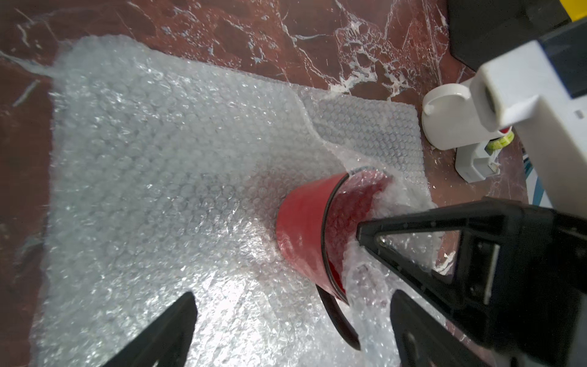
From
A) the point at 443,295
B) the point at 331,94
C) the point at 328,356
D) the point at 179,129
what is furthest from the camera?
the point at 331,94

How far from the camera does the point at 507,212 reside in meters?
0.095

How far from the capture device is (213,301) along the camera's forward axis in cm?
16.9

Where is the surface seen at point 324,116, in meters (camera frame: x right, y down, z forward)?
(0.038, -0.073, 0.243)

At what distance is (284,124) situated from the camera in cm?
21.9

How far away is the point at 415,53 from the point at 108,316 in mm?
483

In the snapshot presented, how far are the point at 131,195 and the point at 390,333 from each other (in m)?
0.201

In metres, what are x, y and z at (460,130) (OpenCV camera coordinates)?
(0.236, -0.069, 0.288)

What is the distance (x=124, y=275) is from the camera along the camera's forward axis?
146mm

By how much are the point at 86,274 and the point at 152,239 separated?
1.63 inches

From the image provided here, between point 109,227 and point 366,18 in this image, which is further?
point 366,18

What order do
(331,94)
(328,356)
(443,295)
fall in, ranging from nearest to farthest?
(443,295)
(328,356)
(331,94)

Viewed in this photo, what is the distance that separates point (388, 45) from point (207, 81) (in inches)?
11.07

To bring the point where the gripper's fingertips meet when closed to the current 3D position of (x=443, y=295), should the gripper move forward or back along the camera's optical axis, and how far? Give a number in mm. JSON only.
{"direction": "forward", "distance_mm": 18}

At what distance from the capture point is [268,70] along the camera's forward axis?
21.8 centimetres

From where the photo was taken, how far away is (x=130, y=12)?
6.61 inches

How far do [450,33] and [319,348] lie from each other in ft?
1.787

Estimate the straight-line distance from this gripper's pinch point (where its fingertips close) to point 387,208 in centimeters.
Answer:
9.1

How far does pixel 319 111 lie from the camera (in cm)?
24.0

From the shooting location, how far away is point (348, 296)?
5.21 inches

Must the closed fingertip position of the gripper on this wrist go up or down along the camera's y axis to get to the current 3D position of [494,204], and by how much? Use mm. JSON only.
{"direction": "up", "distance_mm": 40}

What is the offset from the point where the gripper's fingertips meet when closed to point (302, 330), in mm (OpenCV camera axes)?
(9, 84, 103)

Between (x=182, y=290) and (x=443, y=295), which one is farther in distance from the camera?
(x=182, y=290)

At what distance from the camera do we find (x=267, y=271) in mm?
192

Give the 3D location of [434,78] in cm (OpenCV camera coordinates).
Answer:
(25.0, -17.1, 36.1)

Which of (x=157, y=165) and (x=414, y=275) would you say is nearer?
(x=414, y=275)

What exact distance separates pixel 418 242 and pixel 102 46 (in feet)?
0.880
